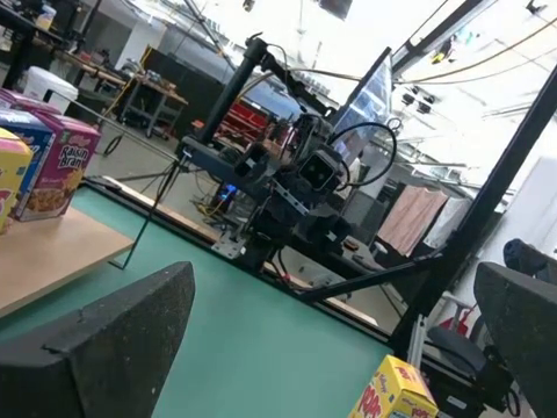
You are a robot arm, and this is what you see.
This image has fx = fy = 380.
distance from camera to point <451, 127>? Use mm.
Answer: Looks like 4513 millimeters.
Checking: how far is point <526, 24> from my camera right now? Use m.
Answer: I'd estimate 3.357 meters.
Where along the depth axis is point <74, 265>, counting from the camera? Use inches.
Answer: Somewhere near 16.5 inches.
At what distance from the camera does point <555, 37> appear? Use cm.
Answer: Somewhere near 333.2 centimeters.
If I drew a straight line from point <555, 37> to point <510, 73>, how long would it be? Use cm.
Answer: Best guess: 55.5 centimeters.
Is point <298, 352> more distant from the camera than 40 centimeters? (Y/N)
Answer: Y
